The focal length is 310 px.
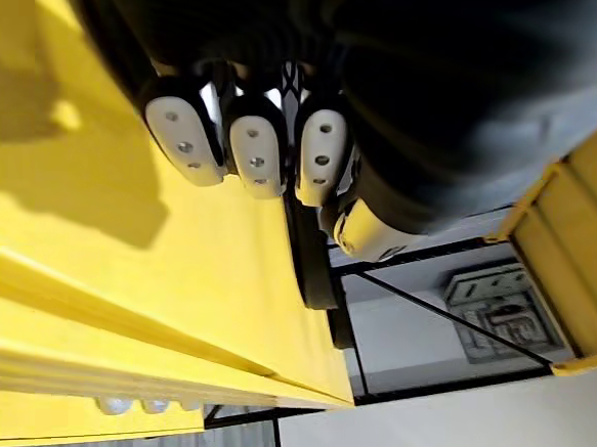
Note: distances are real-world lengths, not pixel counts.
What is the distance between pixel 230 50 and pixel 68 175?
0.182 feet

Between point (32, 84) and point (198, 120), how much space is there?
43 millimetres

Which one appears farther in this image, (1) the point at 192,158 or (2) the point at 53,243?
(1) the point at 192,158

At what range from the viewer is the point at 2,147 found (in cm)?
7.0

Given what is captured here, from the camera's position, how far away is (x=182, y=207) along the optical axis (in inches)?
5.56

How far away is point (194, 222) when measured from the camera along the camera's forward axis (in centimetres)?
14.8

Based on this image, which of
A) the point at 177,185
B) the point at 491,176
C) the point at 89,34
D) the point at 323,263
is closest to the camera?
the point at 491,176

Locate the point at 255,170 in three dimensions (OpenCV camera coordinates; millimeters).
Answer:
(-14, -17, 100)

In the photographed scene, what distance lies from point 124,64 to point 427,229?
11.9cm

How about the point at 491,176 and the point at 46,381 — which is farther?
the point at 46,381

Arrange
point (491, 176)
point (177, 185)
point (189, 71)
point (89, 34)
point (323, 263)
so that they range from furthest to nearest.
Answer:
point (323, 263) > point (177, 185) > point (89, 34) > point (189, 71) > point (491, 176)

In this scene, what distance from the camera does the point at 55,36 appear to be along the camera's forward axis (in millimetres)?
96

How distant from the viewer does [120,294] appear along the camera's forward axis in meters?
0.09

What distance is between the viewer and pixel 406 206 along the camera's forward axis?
70 mm

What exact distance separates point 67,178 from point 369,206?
0.08 metres

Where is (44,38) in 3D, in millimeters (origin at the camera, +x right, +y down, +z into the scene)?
(-73, -53, 92)

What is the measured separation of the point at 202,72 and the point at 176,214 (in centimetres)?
6.8

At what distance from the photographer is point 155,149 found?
0.13 m

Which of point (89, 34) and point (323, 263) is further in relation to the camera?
point (323, 263)

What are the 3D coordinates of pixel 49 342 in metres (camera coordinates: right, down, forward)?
(-0.057, 0.027, 0.070)

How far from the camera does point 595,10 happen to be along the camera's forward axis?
0.04 metres

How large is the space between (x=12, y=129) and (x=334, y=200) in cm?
8.6

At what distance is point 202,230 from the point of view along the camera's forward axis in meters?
0.15
